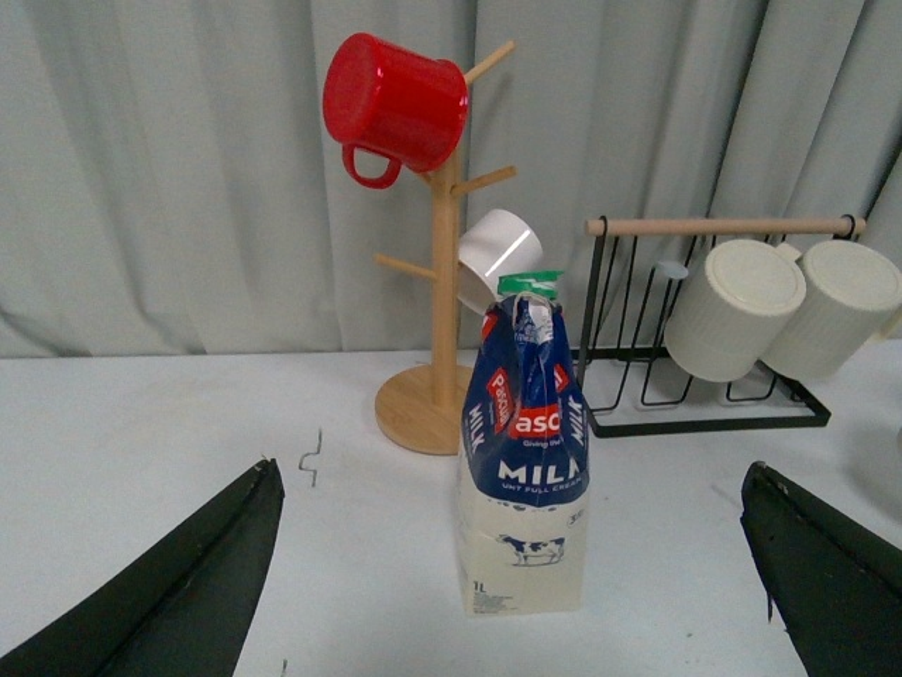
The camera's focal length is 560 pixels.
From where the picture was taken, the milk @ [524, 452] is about 27cm away.
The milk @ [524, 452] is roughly 7cm across.
